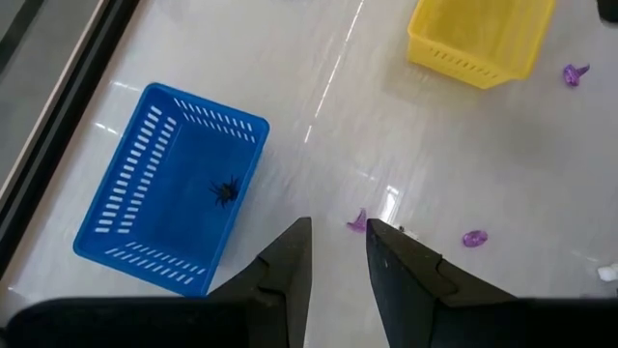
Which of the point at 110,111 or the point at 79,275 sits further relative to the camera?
the point at 110,111

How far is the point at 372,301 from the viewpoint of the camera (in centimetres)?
29.3

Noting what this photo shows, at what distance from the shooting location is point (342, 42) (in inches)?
13.13

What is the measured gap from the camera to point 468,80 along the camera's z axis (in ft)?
1.028

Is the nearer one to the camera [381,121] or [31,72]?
[381,121]

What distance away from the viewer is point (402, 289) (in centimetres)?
7.5

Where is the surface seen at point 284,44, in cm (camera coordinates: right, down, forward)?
(-2.9, -14.1, 33.3)

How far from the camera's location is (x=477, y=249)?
30.0cm

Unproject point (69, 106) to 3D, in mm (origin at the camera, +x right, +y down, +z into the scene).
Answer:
(-241, -70, 308)

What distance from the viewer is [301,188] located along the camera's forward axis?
12.19 inches

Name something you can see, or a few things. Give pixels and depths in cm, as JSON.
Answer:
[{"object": "blue basket", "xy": [170, 215], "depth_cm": 30.2}, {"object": "black spider", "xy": [225, 189], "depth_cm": 30.5}]

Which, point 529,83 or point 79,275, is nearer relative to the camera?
point 79,275

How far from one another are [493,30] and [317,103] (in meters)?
0.205

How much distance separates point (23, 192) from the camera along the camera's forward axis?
0.968 feet

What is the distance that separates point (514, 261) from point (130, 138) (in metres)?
0.367

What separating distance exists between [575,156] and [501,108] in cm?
8.7

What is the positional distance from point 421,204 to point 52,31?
1639mm

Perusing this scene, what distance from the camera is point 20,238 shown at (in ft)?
0.992
